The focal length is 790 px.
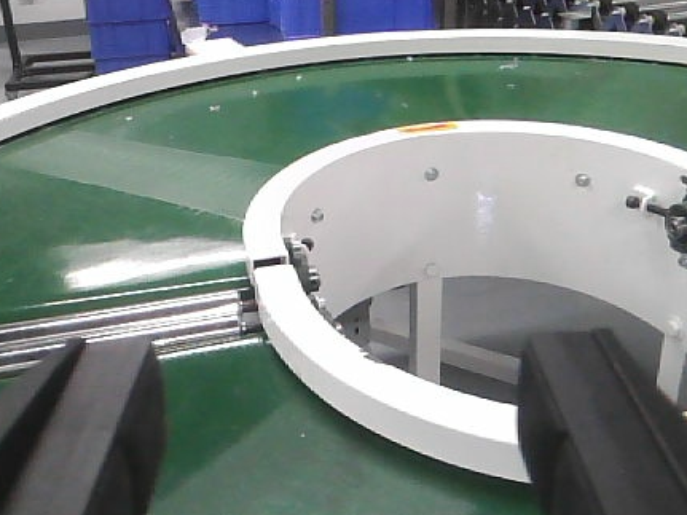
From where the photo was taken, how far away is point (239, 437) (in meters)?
0.61

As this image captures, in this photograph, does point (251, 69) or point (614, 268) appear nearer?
point (614, 268)

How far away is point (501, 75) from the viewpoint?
1419 mm

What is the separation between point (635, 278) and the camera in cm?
102.8

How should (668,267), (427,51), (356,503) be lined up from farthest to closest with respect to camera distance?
(427,51) → (668,267) → (356,503)

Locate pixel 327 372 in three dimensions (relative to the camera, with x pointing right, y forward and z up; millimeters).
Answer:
(-12, 613, -87)

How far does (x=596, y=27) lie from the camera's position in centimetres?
211.5

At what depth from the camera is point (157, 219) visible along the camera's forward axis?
37.18 inches

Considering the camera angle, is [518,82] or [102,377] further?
[518,82]

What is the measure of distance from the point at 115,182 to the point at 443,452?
65.4cm

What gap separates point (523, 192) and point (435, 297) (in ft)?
0.65

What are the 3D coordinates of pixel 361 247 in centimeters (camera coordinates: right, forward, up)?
(2.4, 106.3, 1.3)

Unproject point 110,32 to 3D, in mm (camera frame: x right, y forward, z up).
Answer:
(-1039, 3448, 1003)

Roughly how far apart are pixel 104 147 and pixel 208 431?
2.181ft

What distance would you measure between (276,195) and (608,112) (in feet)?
2.00

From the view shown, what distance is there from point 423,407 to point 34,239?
544 millimetres

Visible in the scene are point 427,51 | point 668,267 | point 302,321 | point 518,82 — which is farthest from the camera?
point 427,51

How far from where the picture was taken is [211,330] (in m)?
0.74

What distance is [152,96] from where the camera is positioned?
137.6 centimetres

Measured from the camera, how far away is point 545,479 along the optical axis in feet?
0.36

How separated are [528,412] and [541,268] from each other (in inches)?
41.22

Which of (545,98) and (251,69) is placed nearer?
(545,98)

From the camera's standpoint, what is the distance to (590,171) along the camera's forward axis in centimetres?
103.4
